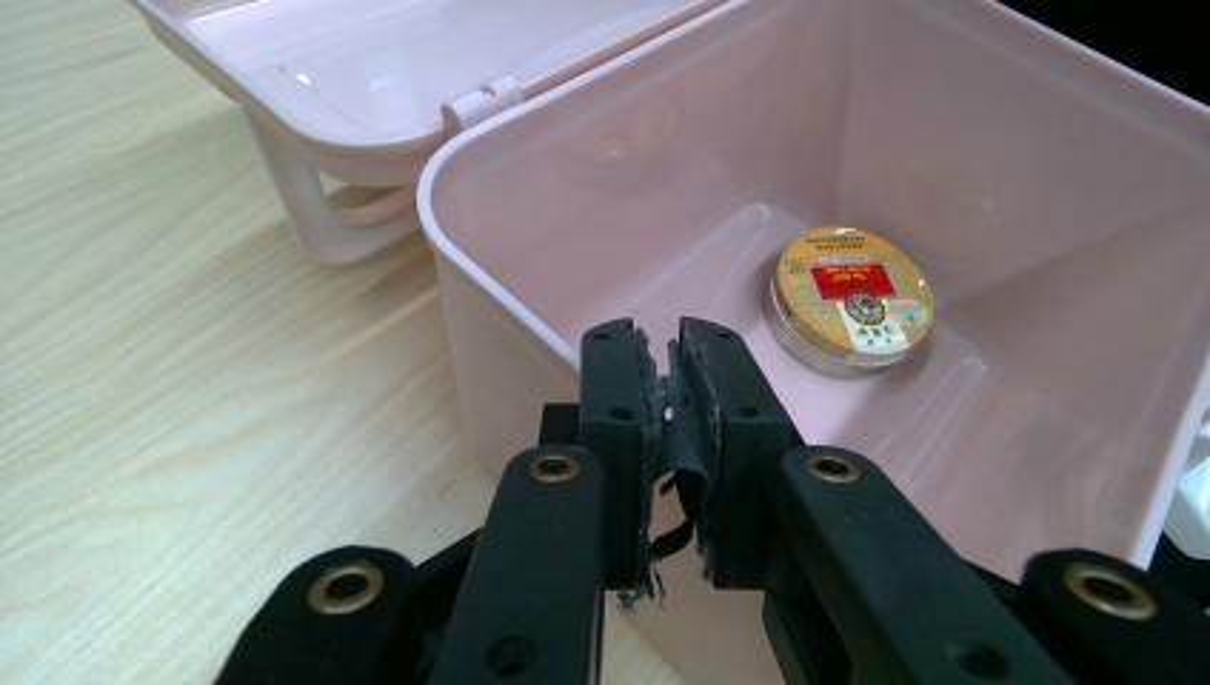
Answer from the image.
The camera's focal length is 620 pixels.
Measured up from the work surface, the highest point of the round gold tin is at 2.7 centimeters.
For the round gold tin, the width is 6.8 centimeters.
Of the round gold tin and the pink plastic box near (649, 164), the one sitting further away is the round gold tin.
